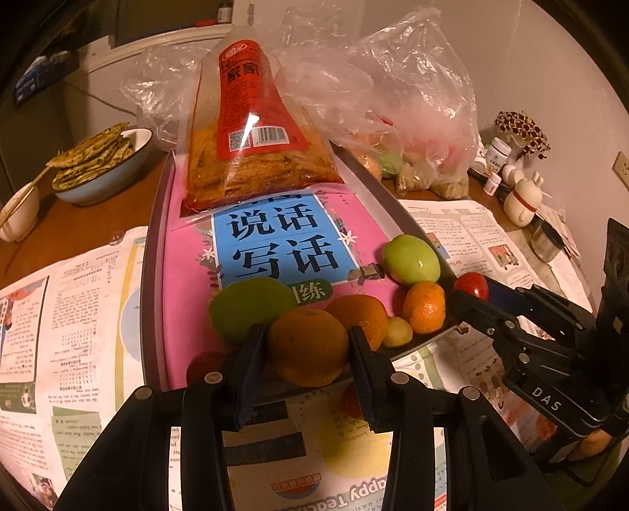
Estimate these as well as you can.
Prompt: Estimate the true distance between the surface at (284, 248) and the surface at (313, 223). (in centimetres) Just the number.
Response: 4.5

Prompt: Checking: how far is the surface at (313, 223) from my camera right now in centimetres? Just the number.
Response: 23.0

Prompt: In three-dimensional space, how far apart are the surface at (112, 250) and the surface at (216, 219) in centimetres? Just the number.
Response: 12.1

